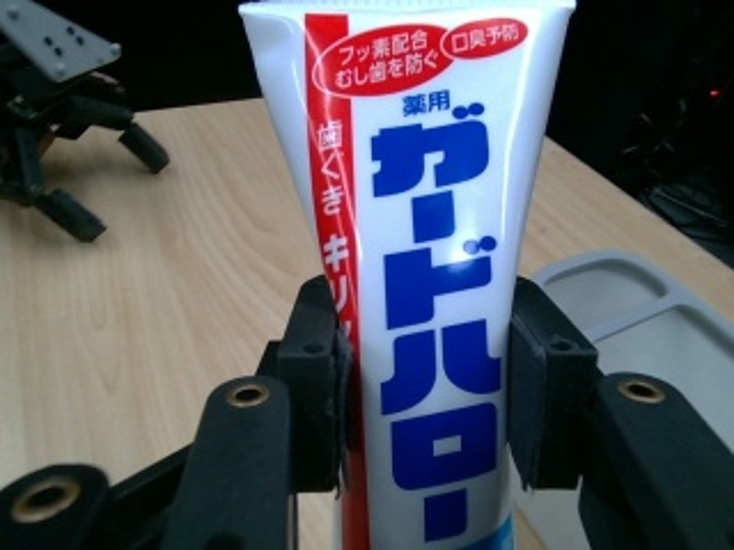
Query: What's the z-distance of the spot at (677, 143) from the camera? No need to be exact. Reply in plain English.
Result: I'd estimate 1789 millimetres.
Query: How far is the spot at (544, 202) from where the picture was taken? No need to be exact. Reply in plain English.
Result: Close to 465 millimetres.
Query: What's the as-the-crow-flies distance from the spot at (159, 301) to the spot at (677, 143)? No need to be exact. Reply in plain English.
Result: The distance is about 2001 millimetres.
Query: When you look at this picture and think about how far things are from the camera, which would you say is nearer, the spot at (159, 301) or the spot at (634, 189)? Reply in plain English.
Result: The spot at (159, 301) is closer to the camera.
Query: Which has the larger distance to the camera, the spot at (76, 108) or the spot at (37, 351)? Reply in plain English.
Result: The spot at (76, 108) sits farther back.
